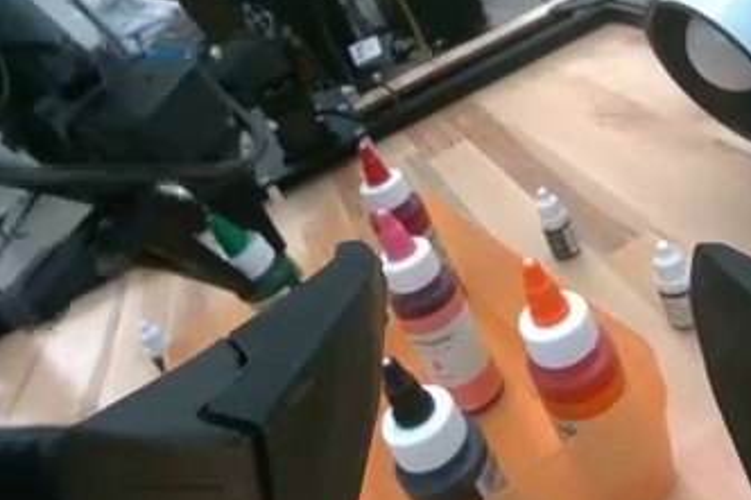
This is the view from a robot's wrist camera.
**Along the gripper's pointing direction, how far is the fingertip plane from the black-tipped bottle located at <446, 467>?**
10cm

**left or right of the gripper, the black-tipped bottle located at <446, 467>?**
left

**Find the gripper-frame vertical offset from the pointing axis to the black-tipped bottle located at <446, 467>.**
14cm down

